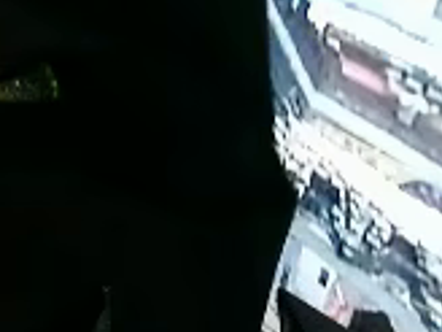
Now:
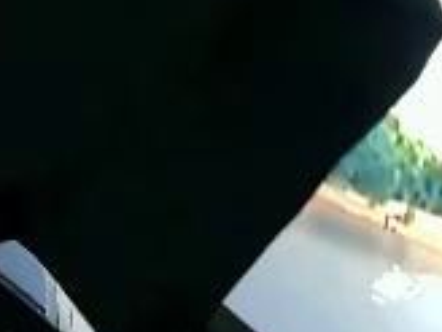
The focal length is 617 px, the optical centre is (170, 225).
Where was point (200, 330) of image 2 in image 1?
on the gripper
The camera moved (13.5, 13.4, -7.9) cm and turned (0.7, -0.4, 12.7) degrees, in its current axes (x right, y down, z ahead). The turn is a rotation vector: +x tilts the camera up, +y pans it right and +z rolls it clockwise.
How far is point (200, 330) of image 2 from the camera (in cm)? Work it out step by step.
Match in image 1: it moves with the camera, so can't triangulate
Depth ≈ 13.5 cm
